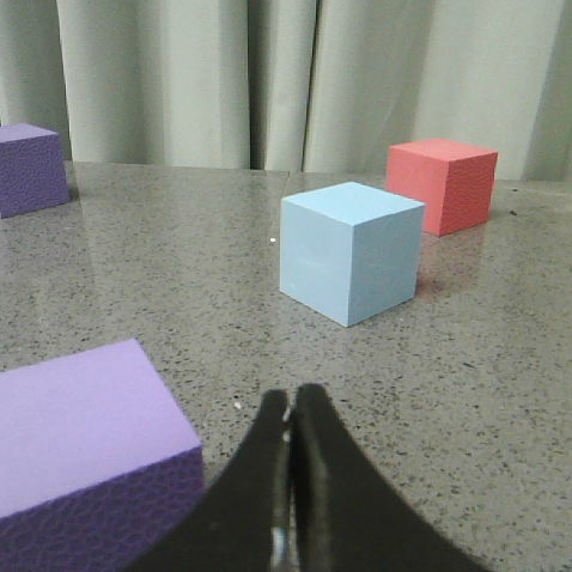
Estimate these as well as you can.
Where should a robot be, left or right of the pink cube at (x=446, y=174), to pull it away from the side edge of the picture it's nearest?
left

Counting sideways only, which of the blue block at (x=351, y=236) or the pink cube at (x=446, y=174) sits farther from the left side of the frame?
the pink cube

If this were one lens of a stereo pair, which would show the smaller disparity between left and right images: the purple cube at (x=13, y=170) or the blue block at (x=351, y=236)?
the purple cube

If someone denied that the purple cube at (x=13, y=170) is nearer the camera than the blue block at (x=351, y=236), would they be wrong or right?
right

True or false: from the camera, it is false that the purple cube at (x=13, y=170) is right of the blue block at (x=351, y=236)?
true

